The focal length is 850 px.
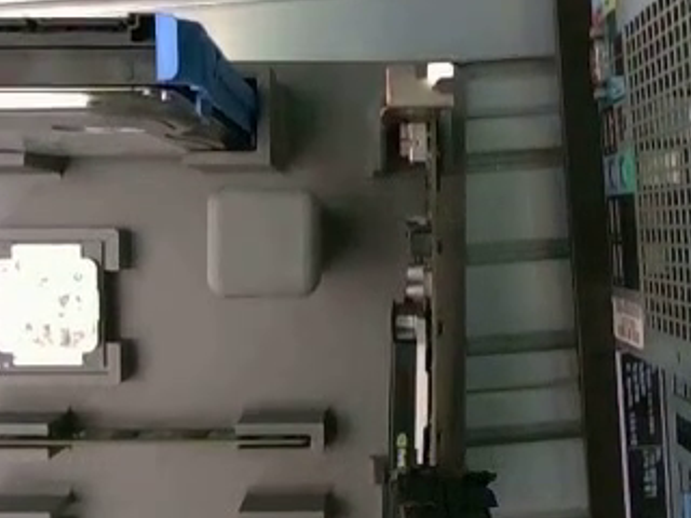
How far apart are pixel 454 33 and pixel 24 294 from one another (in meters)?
0.21

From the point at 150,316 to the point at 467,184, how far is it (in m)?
0.15

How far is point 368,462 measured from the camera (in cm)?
36.6

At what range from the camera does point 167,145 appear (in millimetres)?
323

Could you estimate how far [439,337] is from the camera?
0.29m

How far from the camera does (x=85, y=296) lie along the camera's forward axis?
1.158 ft

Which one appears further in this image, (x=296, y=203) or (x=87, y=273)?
(x=87, y=273)

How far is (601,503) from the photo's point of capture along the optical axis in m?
0.35

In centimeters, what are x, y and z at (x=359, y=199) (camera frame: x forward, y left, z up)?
(36.3, -0.6, 2.5)

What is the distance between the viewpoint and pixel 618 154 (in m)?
0.32

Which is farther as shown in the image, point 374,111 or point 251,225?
point 374,111

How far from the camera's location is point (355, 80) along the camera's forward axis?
36.0 cm

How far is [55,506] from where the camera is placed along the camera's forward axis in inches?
14.01

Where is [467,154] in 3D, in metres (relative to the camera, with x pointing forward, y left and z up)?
(0.367, -0.053, 0.045)

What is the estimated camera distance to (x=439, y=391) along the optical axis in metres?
0.30

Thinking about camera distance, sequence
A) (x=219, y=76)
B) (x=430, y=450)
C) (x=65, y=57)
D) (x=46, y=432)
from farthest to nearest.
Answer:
(x=46, y=432) → (x=430, y=450) → (x=219, y=76) → (x=65, y=57)

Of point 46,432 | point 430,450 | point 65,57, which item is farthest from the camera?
point 46,432

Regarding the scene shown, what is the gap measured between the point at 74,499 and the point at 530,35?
0.28 m

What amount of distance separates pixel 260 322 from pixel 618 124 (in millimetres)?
168

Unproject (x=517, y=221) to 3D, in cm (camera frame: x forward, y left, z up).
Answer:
(36.6, -7.5, 1.6)

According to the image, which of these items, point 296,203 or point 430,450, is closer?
point 296,203

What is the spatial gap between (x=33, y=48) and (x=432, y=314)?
5.84 inches

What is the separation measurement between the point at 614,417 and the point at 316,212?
0.19 meters
